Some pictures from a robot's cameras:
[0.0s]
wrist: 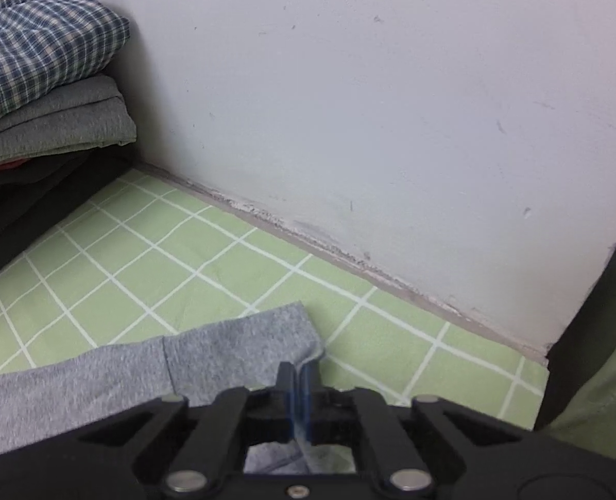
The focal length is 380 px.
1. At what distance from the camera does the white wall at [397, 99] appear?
15.9 centimetres
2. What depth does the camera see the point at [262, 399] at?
9.4 centimetres
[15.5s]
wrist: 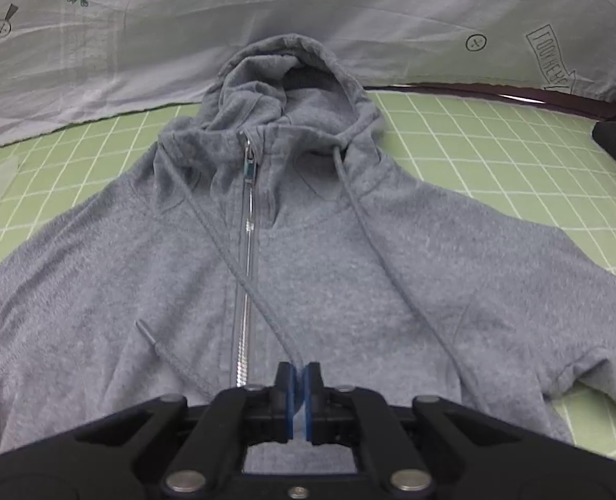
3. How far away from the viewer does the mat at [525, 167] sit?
34.2 centimetres
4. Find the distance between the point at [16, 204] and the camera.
30.2 centimetres
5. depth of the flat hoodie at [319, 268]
23.7 centimetres
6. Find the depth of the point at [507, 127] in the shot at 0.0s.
13.4 centimetres
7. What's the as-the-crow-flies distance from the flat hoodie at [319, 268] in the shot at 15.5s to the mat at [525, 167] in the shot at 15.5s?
25.8 centimetres
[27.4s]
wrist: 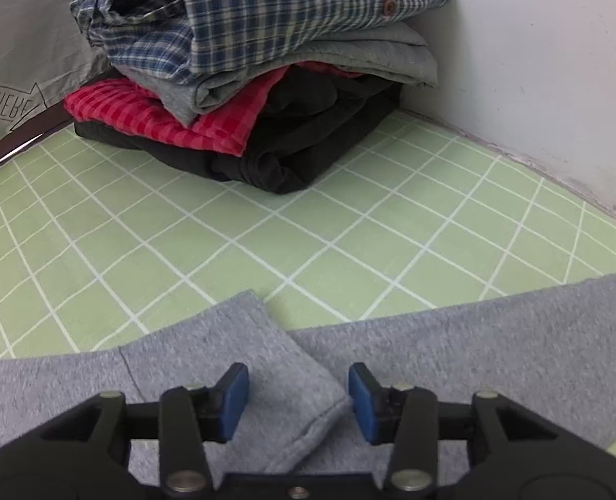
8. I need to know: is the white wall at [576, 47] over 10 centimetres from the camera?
yes
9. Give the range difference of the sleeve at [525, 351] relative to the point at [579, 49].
-4.9 centimetres
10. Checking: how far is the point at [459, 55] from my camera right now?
30.9 centimetres
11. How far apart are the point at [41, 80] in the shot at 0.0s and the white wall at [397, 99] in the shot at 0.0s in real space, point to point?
22.7 centimetres
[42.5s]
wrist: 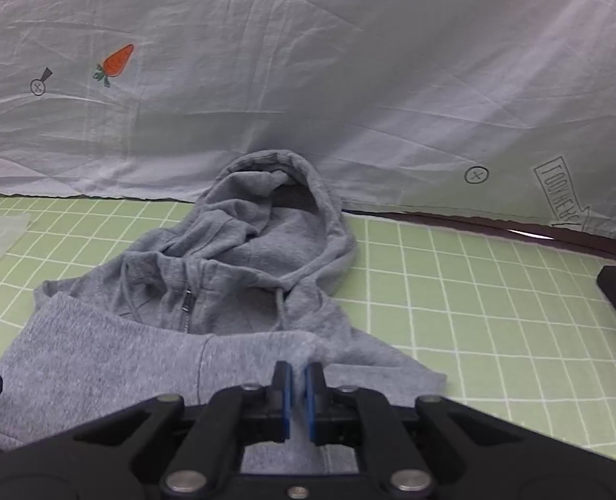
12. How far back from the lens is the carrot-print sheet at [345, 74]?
36.9 centimetres
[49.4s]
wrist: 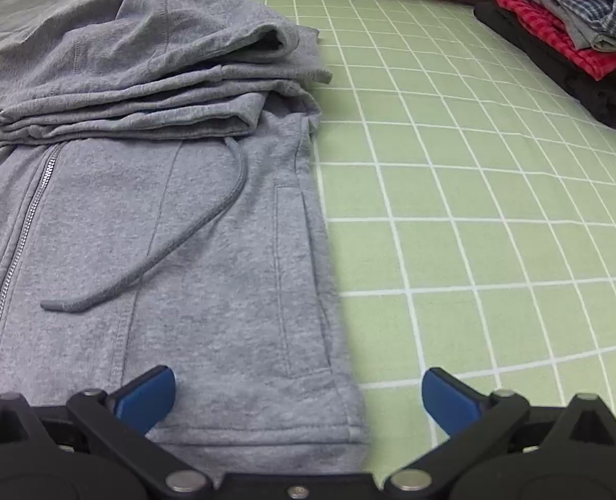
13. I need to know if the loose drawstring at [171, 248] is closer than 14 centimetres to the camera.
no
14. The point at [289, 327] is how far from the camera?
16.6 centimetres
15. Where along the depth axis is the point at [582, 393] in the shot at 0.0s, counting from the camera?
16.8 centimetres
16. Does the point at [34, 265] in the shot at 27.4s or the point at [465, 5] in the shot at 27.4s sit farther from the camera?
the point at [465, 5] in the shot at 27.4s
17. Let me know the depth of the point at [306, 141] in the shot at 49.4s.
24.4 centimetres
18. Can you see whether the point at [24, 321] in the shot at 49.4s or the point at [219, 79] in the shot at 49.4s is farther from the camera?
the point at [219, 79] in the shot at 49.4s
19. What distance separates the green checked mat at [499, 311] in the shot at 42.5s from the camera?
34.1 centimetres
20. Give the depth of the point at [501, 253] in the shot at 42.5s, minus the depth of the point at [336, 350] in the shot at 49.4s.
25.9 centimetres
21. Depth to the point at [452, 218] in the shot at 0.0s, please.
17.6 centimetres
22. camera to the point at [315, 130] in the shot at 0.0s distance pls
19.9 centimetres
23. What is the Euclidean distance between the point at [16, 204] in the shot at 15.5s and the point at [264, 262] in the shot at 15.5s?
27.6 centimetres
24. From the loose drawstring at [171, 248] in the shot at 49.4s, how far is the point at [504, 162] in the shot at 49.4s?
23.6 centimetres
